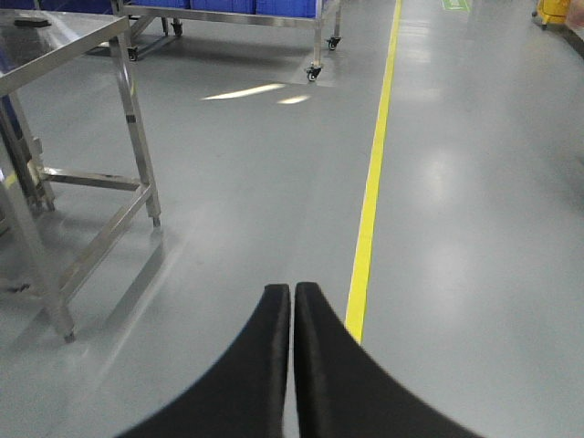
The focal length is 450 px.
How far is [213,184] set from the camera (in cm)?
200.5

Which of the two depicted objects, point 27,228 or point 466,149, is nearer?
point 27,228

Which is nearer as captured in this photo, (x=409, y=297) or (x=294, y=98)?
(x=409, y=297)

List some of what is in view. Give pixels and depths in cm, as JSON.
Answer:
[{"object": "steel table", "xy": [78, 32], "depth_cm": 115.5}]

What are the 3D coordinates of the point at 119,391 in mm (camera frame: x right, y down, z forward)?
(-448, 491, 1187)

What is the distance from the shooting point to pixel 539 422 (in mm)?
1132

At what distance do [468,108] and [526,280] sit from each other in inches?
58.46

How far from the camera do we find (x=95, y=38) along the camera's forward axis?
117.2 cm

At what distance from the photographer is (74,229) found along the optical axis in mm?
1748

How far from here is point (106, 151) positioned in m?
2.255

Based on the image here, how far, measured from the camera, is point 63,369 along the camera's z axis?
1.240m

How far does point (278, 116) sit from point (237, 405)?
259.7 cm

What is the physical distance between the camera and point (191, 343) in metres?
1.309

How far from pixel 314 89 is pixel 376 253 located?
1.612 metres

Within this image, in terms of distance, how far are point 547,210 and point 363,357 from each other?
2.083 metres

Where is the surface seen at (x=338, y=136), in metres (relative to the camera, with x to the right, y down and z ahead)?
(0.255, -0.361, 2.409)

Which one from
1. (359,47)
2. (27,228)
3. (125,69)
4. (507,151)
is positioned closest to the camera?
(27,228)

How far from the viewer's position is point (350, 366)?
78 mm
